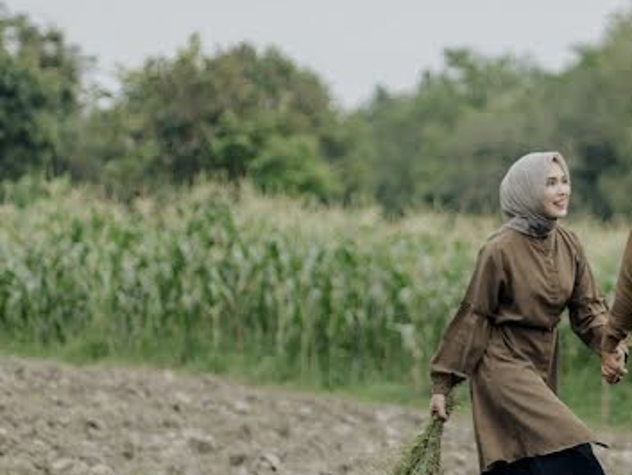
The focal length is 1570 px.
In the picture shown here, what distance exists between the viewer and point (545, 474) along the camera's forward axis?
6.60 m

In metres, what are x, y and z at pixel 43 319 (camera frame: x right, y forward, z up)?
(-2.96, 17.37, -0.90)

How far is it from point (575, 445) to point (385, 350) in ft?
31.1

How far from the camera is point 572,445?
6.54 metres

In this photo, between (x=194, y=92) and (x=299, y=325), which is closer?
(x=299, y=325)

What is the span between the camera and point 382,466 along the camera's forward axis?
25.0 feet

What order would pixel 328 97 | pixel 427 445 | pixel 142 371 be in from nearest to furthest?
pixel 427 445 < pixel 142 371 < pixel 328 97

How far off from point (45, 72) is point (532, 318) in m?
33.9

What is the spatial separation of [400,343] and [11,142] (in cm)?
2430

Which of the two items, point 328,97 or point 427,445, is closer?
point 427,445

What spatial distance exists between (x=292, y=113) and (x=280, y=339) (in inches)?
1046

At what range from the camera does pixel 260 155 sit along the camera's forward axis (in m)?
38.7

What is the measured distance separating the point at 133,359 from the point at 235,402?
314 cm

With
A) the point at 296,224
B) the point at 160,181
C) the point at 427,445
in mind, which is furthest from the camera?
the point at 160,181

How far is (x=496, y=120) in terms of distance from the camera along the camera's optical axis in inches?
2209

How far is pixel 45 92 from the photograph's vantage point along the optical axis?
3868cm

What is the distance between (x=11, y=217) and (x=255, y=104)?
21284mm

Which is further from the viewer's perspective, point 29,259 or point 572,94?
point 572,94

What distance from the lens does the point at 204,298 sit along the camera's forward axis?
1678 centimetres

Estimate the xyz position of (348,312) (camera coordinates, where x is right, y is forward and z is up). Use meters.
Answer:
(0.33, 15.99, -0.77)

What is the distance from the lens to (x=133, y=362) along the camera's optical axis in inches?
644

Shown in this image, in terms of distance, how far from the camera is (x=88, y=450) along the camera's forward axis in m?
10.5

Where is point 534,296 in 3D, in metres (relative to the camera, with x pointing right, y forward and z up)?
(0.94, 6.73, -0.25)
